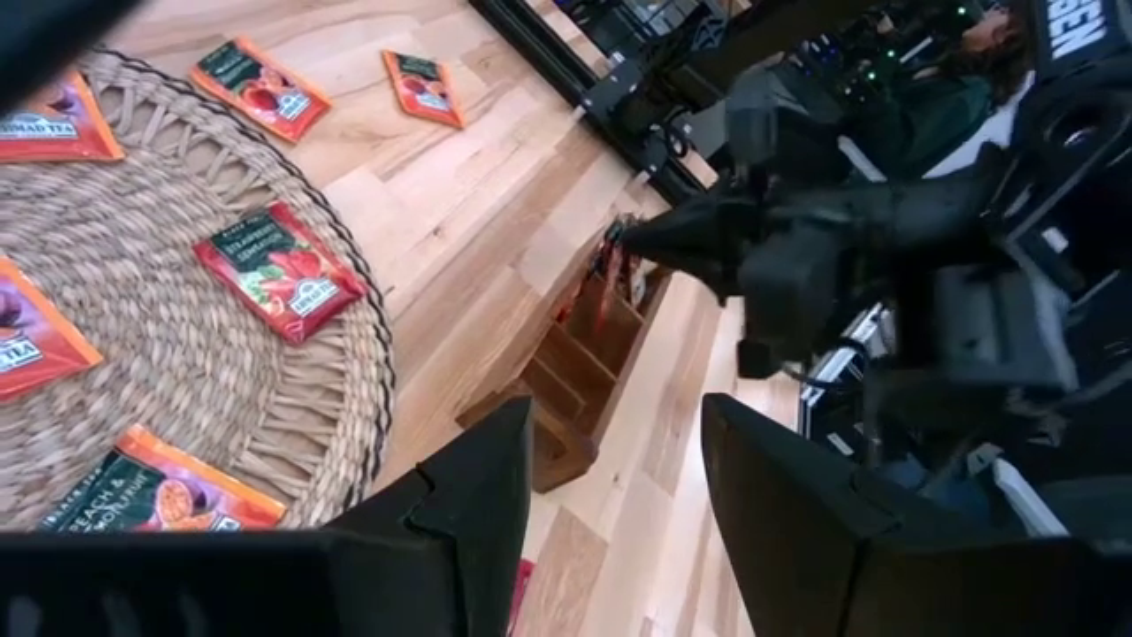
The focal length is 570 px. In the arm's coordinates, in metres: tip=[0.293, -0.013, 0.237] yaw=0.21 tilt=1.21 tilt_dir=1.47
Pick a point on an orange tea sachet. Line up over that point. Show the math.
Orange tea sachet: pixel (57, 131)
Spot straight below the gripper: below the picture
Gap right in the picture ≈ -0.178 m
Gap up in the picture ≈ 0.207 m
Picture right, in the arm's axes = (cos(yaw), sin(yaw)) = (cos(0.21), sin(0.21)) = (0.978, 0.208)
Picture up, in the arm's axes = (-sin(yaw), cos(yaw)) = (-0.208, 0.978)
Move = gap right × picture right + gap up × picture up = -0.178 × (0.978, 0.208) + 0.207 × (-0.208, 0.978) = (-0.217, 0.165) m
New position = tip + move = (0.293, -0.013) + (-0.217, 0.165) = (0.076, 0.152) m
Length of the move = √((-0.217)² + 0.165²) = 0.273 m
Already lined up (within 0.02 m)? 0.273 ≥ 0.02, so no
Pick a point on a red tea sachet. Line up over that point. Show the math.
Red tea sachet: pixel (269, 257)
Spot straight below the gripper: below the picture
Gap right in the picture ≈ -0.065 m
Gap up in the picture ≈ 0.190 m
Picture right, in the arm's axes = (cos(yaw), sin(yaw)) = (cos(0.21), sin(0.21)) = (0.978, 0.208)
Picture up, in the arm's axes = (-sin(yaw), cos(yaw)) = (-0.208, 0.978)
Move = gap right × picture right + gap up × picture up = -0.065 × (0.978, 0.208) + 0.190 × (-0.208, 0.978) = (-0.103, 0.172) m
New position = tip + move = (0.293, -0.013) + (-0.103, 0.172) = (0.190, 0.159) m
Length of the move = √((-0.103)² + 0.172²) = 0.200 m
Already lined up (within 0.02 m)? 0.200 ≥ 0.02, so no
